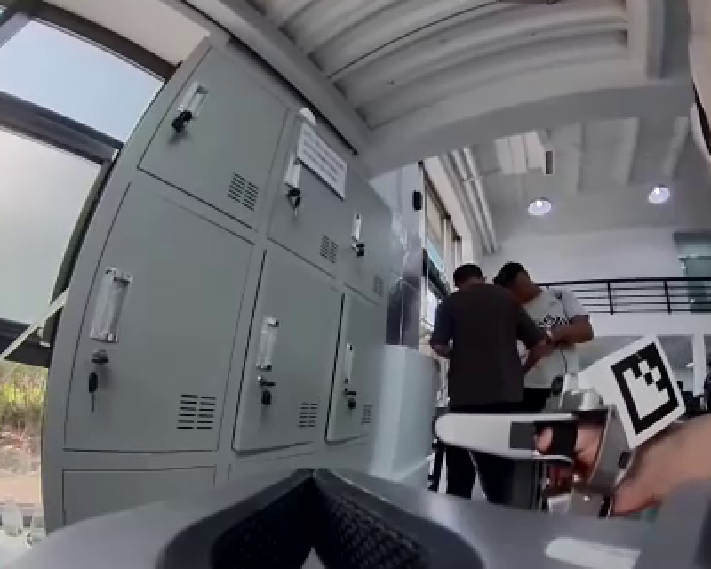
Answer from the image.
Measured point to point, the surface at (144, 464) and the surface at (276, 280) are 439 millimeters apart.
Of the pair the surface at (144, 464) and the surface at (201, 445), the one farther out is the surface at (201, 445).
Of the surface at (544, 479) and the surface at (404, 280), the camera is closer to the surface at (544, 479).
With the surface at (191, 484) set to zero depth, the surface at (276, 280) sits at 255 millimeters.
